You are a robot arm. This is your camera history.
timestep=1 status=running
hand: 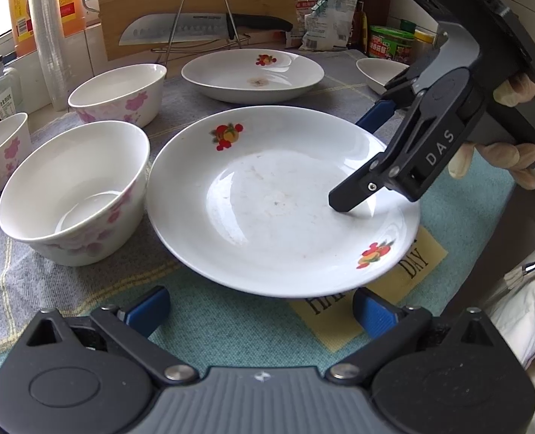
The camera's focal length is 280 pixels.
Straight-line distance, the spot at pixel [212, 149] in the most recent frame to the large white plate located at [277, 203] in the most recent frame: 0.074 meters.
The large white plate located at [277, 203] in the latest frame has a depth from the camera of 0.198 meters.
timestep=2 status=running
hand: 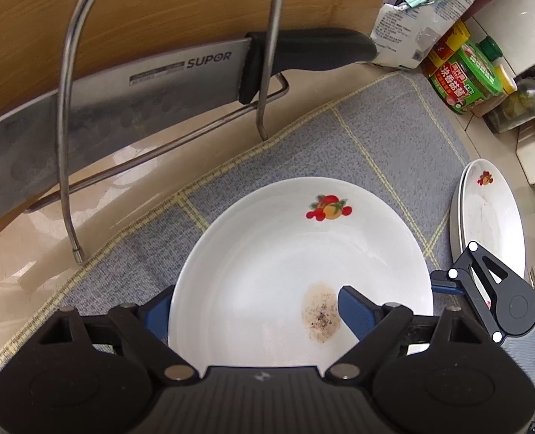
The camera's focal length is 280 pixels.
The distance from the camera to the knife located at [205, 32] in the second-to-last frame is 0.373 meters.
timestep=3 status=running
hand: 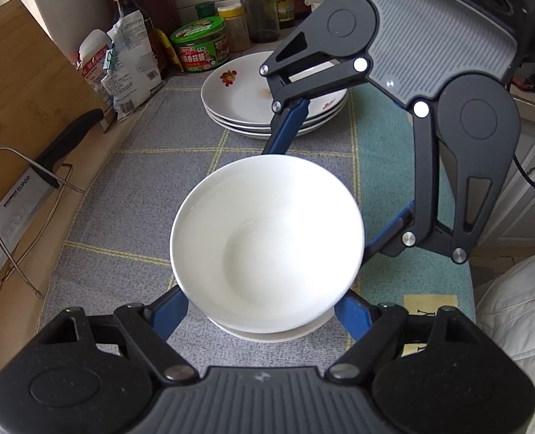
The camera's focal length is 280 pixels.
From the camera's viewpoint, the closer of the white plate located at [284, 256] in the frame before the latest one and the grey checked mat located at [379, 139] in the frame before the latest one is the white plate.
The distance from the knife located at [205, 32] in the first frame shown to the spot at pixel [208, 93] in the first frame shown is 0.180 meters.
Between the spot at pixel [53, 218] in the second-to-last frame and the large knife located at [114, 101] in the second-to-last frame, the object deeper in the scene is the spot at pixel [53, 218] in the second-to-last frame.
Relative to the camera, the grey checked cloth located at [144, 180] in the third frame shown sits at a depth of 0.313 meters.
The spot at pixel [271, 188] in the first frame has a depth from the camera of 0.208 meters.
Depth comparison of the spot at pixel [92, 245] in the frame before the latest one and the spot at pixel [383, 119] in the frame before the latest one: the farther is the spot at pixel [383, 119] in the frame before the latest one.
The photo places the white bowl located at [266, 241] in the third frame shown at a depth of 0.177 meters.
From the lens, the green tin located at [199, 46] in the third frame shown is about 0.412 meters away.
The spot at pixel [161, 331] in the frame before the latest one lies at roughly 0.107 meters from the camera.
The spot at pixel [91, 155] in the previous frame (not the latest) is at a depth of 0.101 meters.
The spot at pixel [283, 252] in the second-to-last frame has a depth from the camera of 0.165 meters.
